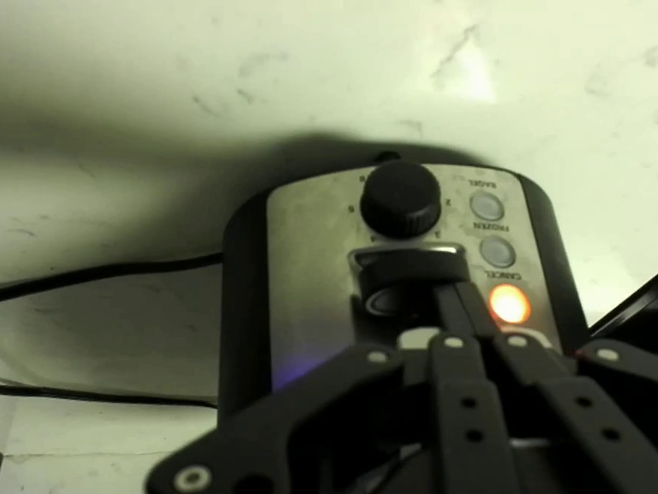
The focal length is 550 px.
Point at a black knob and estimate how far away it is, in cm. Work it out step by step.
Location: (403, 192)
Opposite edges: (360, 199), (440, 199)
Span in the image = 440 - 360 = 80 px
Physical span ≈ 2.8 cm
Depth = focal length × physical span / span in the image = 550 × 2.8 / 80 = 19.2 cm
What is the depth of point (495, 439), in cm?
8.8
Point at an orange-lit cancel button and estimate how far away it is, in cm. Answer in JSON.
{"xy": [509, 305], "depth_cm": 18.8}
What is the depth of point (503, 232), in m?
0.204
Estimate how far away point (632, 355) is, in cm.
12.2
